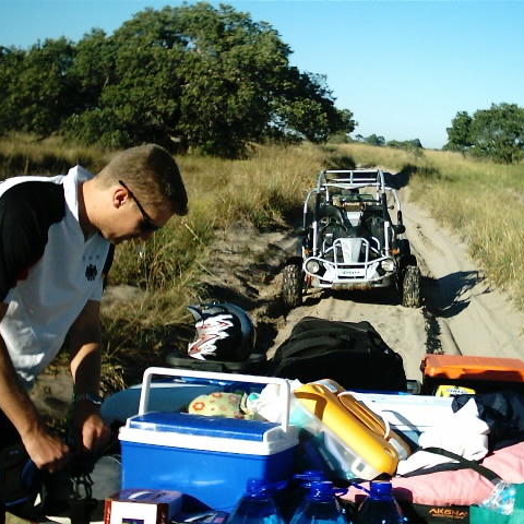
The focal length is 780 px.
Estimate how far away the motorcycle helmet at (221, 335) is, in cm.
360.2
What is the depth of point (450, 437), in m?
2.697
